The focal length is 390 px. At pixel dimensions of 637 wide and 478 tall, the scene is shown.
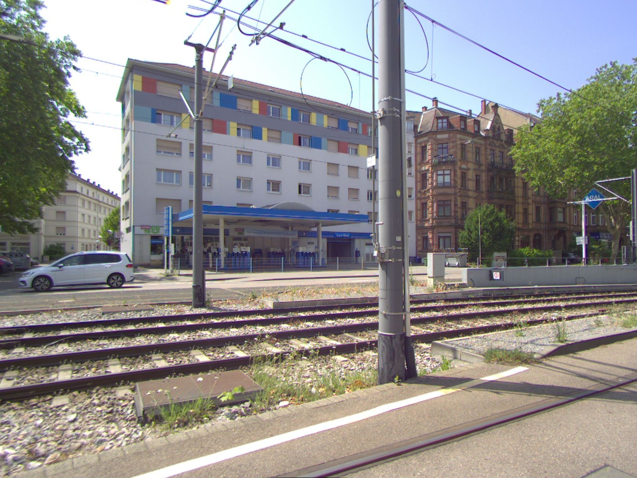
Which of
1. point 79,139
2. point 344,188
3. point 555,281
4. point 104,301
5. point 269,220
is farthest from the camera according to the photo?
point 344,188

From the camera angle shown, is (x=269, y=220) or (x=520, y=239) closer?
(x=269, y=220)

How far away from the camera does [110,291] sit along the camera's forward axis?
13.1m

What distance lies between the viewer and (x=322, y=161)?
4861cm

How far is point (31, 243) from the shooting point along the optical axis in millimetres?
66194

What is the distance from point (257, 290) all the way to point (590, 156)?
37681 mm

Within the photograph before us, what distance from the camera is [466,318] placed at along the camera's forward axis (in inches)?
387

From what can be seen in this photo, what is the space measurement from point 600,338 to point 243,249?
30.8 meters

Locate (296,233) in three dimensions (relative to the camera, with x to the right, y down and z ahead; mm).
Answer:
(-2659, -679, 46529)

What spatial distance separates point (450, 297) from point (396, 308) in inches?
433

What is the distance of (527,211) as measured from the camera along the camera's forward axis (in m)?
56.5

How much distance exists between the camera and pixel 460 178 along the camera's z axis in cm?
4898

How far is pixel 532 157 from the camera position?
47568 millimetres

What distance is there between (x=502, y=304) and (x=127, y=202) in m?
35.6

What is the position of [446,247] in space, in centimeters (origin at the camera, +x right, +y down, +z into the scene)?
(1510, 100, 4660)

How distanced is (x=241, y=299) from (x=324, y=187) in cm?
3715

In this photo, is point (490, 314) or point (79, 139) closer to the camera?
point (490, 314)

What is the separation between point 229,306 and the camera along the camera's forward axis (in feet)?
34.3

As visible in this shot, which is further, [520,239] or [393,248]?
[520,239]

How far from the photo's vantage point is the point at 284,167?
1798 inches

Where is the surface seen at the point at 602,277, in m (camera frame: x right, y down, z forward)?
(17.83, 2.33, 25.19)

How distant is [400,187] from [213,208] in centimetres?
2652

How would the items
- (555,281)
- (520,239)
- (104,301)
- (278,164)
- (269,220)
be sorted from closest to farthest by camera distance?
(104,301)
(555,281)
(269,220)
(278,164)
(520,239)
